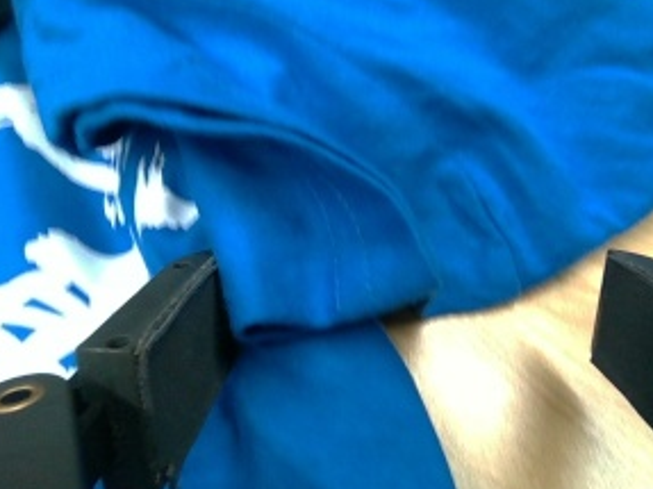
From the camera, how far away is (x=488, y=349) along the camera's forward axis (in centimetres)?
11.1

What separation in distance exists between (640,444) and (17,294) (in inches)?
5.09

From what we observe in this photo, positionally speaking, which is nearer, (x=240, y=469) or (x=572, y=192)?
(x=240, y=469)

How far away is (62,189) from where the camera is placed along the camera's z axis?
0.376 feet

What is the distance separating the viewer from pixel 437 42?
5.33 inches

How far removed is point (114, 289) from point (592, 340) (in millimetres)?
104

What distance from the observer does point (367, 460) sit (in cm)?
8.0

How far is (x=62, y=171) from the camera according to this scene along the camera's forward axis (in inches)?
4.66

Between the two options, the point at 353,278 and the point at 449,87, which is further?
the point at 449,87

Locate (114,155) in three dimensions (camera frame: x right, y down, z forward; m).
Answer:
(-0.049, -0.021, 0.119)

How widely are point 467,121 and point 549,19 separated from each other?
41mm

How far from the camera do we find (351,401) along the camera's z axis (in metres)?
0.086

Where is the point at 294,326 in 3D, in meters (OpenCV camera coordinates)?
(-0.006, 0.015, 0.091)

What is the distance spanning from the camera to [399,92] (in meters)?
0.127

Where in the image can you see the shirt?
(381,83)

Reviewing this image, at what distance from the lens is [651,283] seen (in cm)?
7.4

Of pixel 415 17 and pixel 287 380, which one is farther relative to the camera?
pixel 415 17

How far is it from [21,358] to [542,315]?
10.9 centimetres
